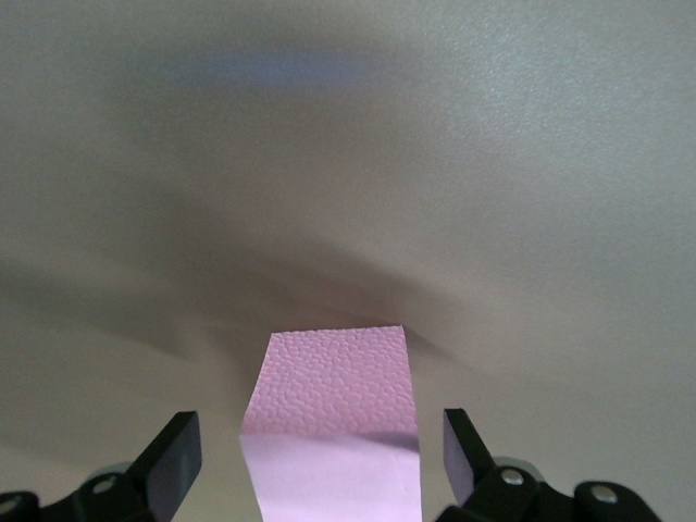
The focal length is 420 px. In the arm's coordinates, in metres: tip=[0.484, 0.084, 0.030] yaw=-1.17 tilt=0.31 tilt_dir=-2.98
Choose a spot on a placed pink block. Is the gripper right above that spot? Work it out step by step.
Placed pink block: pixel (330, 437)
Going straight down, the gripper lands at: (322, 415)
Error right in the image: about 0.006 m
Error up in the image: about 0.018 m (as if seen from straight overhead; perspective puts the point's pixel below the landing spot)
Image right, in the arm's axes = (cos(yaw), sin(yaw)) = (cos(-1.17), sin(-1.17)) = (0.390, -0.921)
Image up, in the arm's axes = (-sin(yaw), cos(yaw)) = (0.921, 0.390)
Move = error right * image right + error up * image up = 0.006 * (0.390, -0.921) + 0.018 * (0.921, 0.390) = (0.019, 0.001) m
New position = tip + move = (0.484, 0.084) + (0.019, 0.001) = (0.503, 0.085) m
Length of the move = sqrt(0.019^2 + 0.001^2) = 0.019 m
Lined up (within 0.02 m)? 0.019 < 0.02, so yes
